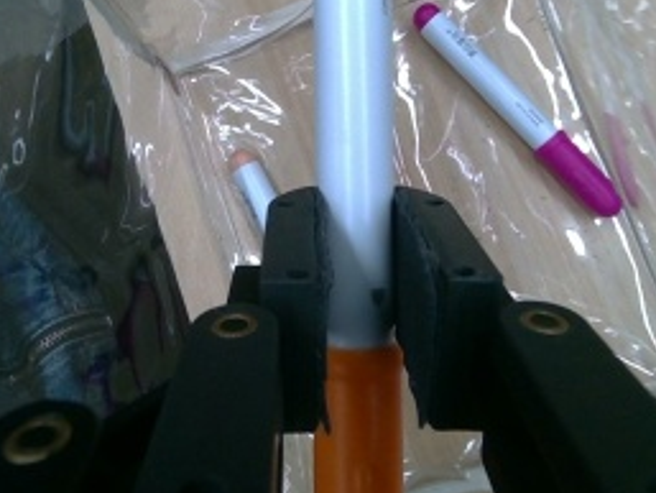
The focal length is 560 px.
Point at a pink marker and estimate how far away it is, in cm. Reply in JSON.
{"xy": [514, 108], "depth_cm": 26.3}
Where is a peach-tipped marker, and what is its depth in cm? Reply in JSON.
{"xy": [248, 185], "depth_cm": 27.4}
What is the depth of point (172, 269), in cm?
28.8
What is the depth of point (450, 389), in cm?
8.0
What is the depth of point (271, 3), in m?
0.29
